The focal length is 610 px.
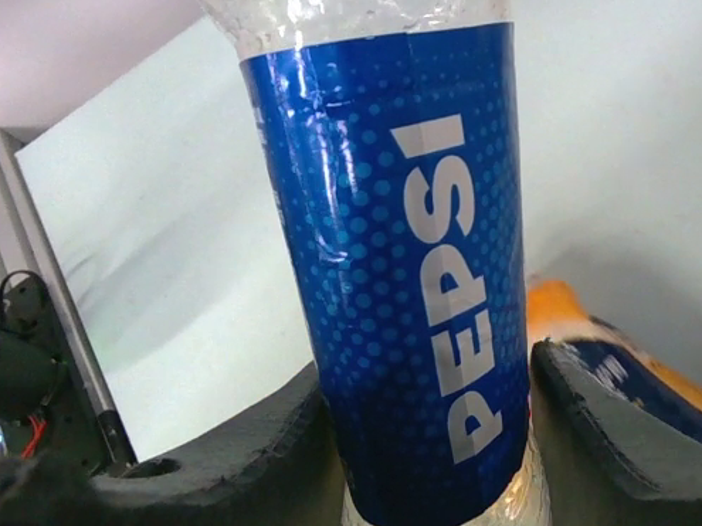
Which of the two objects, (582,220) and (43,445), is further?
(43,445)

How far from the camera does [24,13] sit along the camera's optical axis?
63.3 cm

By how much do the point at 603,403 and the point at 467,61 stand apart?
0.058 metres

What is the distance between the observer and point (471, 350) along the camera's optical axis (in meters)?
0.092

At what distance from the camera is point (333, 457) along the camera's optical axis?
116 mm

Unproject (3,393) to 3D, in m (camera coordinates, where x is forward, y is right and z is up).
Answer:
(0.477, -0.247, -0.095)

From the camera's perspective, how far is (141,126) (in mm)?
624

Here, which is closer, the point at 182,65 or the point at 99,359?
the point at 99,359

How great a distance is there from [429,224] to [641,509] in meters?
0.045

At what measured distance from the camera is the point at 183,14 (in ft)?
2.268

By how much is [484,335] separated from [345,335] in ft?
0.070

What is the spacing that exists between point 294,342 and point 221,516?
1.324 ft

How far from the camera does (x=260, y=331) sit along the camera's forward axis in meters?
0.481

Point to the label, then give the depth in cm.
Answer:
(421,267), 8.6 cm

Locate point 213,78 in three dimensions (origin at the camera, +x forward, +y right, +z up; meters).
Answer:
(0.616, -0.128, 0.176)

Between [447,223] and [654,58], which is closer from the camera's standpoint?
[447,223]

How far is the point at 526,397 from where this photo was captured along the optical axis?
0.107 metres

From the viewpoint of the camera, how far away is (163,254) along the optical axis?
547 millimetres
